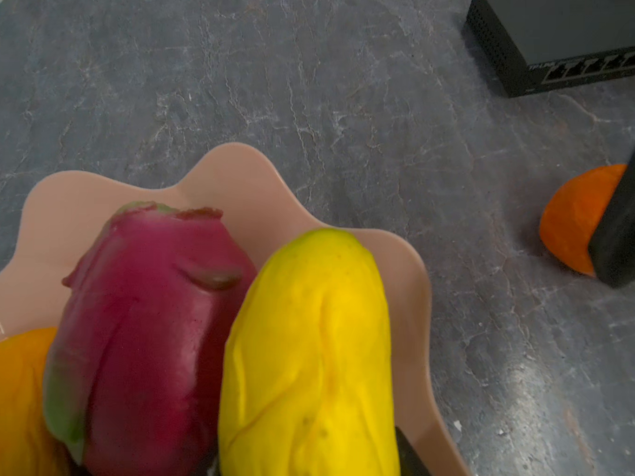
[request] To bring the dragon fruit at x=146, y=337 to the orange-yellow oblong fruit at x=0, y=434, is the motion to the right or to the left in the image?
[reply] left
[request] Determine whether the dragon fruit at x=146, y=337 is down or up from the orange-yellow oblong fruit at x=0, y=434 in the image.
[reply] up
